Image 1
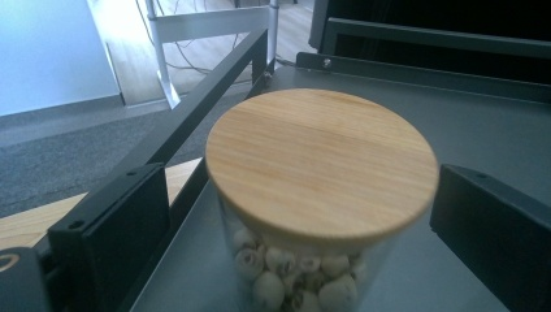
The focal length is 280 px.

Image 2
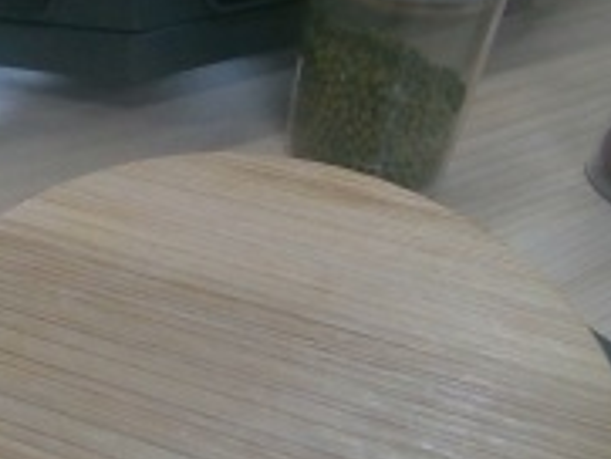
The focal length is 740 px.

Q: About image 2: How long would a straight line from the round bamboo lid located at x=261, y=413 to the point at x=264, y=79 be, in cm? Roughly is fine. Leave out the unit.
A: 30
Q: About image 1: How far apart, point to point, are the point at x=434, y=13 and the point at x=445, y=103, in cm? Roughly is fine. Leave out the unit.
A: 106
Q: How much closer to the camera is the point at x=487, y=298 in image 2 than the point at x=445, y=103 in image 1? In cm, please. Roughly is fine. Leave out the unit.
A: 20
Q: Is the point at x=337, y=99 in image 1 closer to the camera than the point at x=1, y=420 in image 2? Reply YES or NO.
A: NO
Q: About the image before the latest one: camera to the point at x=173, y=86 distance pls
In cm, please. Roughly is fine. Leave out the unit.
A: 170
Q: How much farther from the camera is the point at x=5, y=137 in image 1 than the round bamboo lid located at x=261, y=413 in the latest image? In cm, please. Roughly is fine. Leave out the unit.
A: 123
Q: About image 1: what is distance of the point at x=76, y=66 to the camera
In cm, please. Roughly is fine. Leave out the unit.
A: 133
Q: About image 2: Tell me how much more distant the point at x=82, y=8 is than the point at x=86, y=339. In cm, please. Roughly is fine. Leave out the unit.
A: 21
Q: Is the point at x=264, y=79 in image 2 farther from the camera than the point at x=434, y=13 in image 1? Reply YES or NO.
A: NO
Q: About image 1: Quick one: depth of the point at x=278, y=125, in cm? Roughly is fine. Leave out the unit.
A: 9
